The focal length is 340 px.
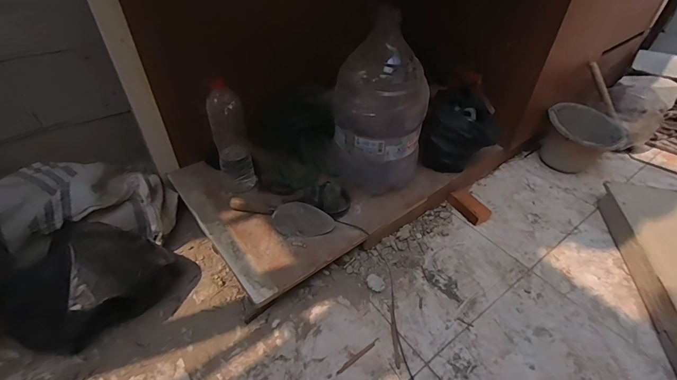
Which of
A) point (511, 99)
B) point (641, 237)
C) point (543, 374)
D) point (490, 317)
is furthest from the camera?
point (511, 99)

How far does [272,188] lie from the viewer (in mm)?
990

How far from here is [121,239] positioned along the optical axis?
0.740 meters

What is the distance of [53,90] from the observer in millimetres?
934

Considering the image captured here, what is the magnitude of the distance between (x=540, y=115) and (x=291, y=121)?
34.03 inches

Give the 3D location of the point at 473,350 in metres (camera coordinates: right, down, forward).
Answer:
(0.291, 0.344, 0.727)

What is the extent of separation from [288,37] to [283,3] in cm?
9.4

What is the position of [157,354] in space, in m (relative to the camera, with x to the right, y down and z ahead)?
(-0.374, 0.340, 0.698)

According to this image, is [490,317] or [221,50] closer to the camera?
[490,317]

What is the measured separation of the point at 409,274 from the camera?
86.4cm

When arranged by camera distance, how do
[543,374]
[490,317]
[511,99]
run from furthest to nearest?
1. [511,99]
2. [490,317]
3. [543,374]

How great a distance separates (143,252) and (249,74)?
0.612 meters

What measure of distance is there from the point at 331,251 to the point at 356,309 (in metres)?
0.146

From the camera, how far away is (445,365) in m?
0.703

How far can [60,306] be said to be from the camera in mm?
683

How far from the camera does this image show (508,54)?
1029 millimetres

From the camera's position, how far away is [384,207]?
3.045 ft

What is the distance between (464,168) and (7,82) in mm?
1251

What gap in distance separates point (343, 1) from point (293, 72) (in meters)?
0.263

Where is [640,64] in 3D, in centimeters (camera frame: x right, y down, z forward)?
(133.6, -55.7, 149.9)

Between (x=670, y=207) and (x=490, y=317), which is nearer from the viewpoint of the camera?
(x=490, y=317)

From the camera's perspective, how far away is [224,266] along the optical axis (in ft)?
2.817
